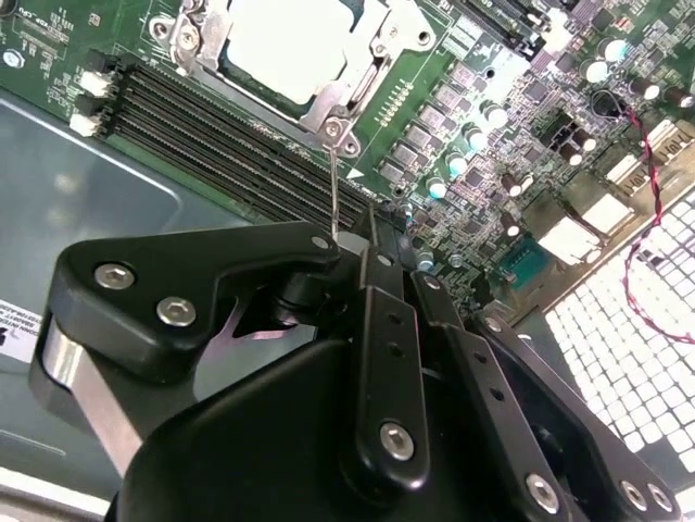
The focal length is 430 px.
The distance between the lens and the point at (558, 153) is 0.199 m.
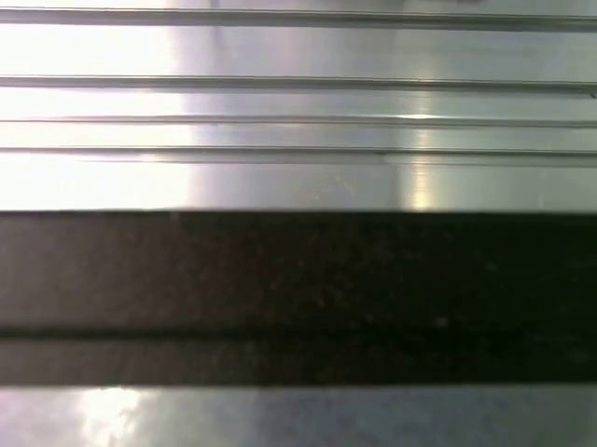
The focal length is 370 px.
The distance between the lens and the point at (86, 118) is 0.201 m.
